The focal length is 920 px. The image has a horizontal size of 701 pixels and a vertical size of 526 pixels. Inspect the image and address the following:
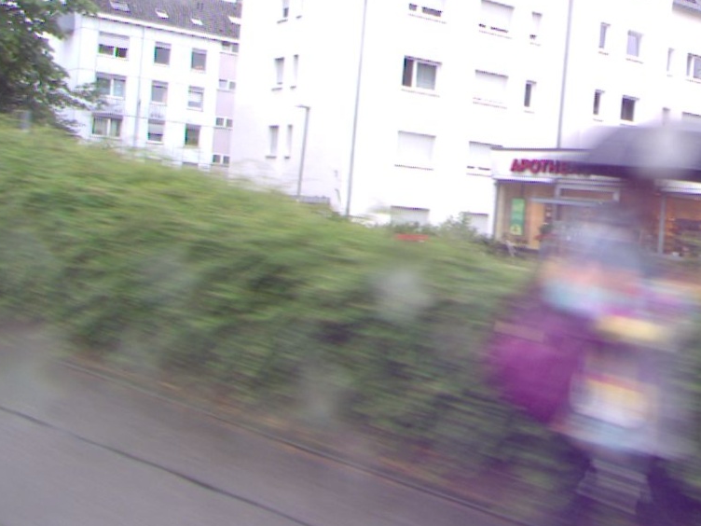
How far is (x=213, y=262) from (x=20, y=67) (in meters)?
21.5

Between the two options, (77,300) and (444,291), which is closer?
(444,291)

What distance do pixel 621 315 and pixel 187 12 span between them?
75794 mm

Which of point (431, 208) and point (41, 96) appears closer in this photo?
point (41, 96)

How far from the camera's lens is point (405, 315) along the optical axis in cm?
480

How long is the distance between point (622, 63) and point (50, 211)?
36.1 metres

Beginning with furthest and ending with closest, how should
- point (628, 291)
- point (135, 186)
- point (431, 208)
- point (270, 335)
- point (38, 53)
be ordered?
point (431, 208) → point (38, 53) → point (135, 186) → point (270, 335) → point (628, 291)

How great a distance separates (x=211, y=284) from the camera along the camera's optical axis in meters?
5.74

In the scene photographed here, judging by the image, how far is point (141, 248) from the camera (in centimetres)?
614

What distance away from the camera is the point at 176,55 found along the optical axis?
237ft

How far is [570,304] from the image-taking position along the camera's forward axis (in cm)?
267

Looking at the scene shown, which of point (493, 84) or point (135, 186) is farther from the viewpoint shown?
point (493, 84)

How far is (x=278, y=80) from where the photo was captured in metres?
42.1

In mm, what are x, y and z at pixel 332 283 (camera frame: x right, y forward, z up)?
(-79, 5182, -100)

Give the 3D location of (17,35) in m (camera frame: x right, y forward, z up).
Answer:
(-8.05, 25.33, 5.50)

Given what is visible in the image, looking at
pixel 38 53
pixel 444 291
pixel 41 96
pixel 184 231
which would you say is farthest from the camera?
pixel 41 96

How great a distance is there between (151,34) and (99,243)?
222 ft

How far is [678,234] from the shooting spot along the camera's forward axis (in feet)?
8.99

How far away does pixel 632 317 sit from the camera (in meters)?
2.55

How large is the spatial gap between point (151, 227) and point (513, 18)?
34.5m

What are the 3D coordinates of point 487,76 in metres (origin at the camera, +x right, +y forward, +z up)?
(5.75, 38.19, 7.51)

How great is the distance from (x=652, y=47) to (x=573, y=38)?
4.09 metres

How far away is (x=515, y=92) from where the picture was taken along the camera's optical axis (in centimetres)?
3863
